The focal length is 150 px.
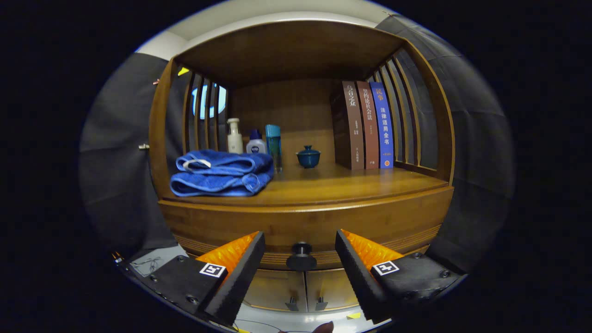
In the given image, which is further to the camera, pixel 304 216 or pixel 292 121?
pixel 292 121

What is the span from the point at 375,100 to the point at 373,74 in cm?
18.8

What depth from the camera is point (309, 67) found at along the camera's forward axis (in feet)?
1.223

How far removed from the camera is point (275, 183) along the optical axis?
0.927 ft

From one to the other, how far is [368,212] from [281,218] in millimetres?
110

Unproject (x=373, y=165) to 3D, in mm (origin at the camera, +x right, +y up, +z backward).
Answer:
(191, 21, -356)

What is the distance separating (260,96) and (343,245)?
57.3cm

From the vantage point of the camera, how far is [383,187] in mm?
210

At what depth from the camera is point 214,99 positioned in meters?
0.387

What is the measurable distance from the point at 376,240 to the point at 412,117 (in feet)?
0.994

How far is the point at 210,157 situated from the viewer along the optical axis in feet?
0.903

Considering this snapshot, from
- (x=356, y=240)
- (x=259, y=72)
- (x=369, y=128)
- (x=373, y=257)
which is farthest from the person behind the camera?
(x=259, y=72)

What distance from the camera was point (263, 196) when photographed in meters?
0.216

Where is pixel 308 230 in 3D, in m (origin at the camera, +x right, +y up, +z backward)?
(0.011, -0.084, -0.179)

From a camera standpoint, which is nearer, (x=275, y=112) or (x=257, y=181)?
(x=257, y=181)

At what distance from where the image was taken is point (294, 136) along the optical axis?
20.13 inches

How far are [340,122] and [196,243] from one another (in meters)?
0.485

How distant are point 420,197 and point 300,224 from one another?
17.6 centimetres

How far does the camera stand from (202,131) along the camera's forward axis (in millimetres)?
358

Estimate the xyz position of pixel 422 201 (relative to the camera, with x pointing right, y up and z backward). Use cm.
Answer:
(18.1, -4.8, -16.3)

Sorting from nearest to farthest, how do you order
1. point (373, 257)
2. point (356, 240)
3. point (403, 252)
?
point (373, 257) → point (356, 240) → point (403, 252)

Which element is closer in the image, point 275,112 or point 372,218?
point 372,218

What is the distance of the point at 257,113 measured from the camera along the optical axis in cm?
49.7
